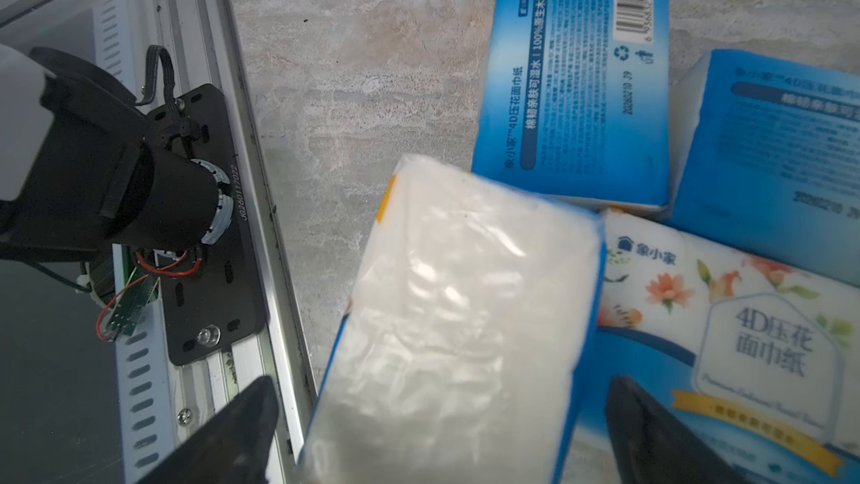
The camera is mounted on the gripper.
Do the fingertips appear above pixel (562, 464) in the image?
yes

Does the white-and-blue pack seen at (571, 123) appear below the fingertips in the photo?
no

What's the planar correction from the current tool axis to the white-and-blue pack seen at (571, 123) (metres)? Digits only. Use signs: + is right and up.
(0.058, 0.044)

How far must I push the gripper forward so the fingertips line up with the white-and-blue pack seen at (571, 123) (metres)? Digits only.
0.104

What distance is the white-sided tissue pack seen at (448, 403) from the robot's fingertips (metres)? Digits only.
0.008

